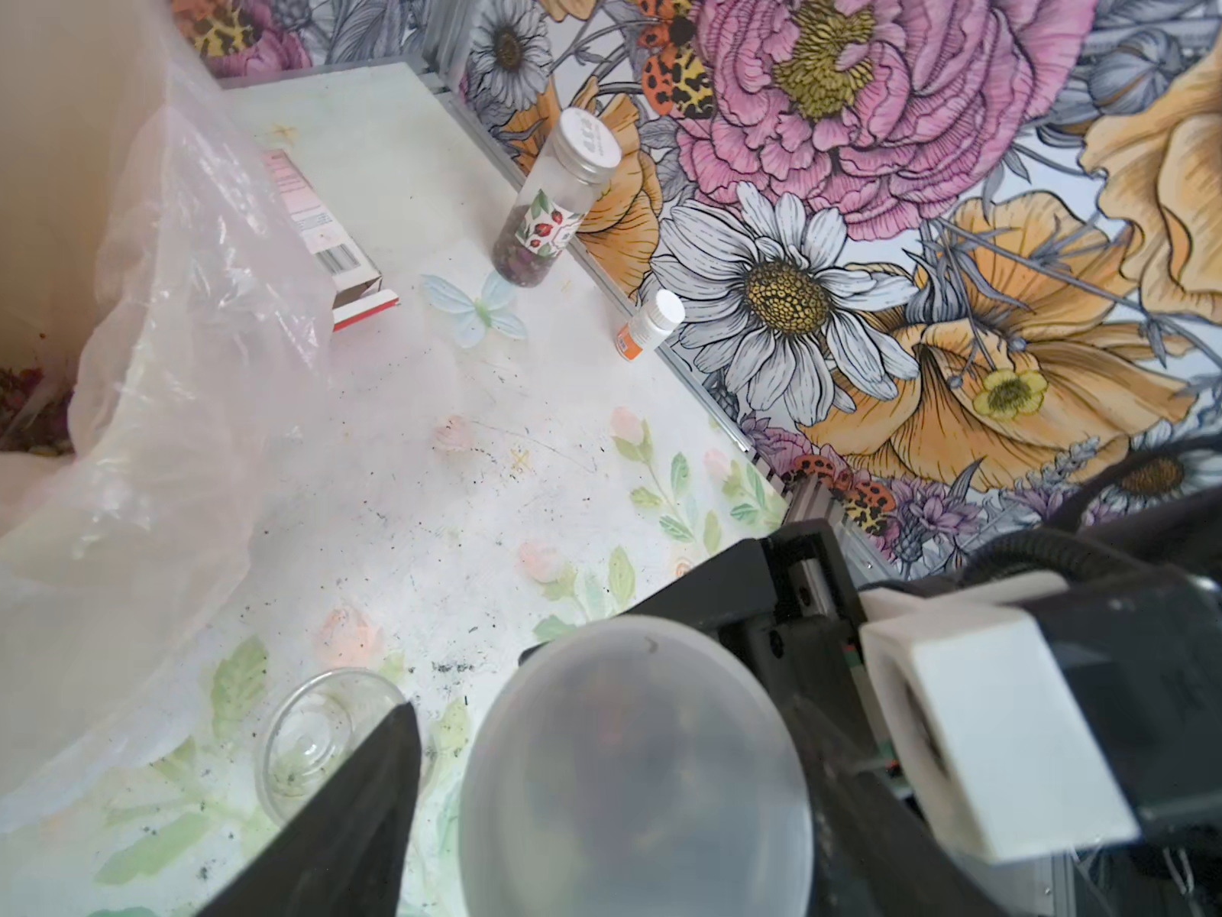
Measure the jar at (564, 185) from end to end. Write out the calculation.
Real size ≈ 17.5 cm
Edge pixels: (511, 282), (600, 120)
Apparent size = √((600 − 511)² + (282 − 120)²) = 185 px
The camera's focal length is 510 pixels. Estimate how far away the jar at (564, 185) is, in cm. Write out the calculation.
Distance = focal length × real size / apparent size = 510 × 17.5 / 185 = 48.2 cm
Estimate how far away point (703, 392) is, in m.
0.715
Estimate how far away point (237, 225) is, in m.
0.170
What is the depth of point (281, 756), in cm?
18.7
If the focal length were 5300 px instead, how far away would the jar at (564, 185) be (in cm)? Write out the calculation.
Distance = focal length × real size / apparent size = 5300 × 17.5 / 185 = 501.4 cm
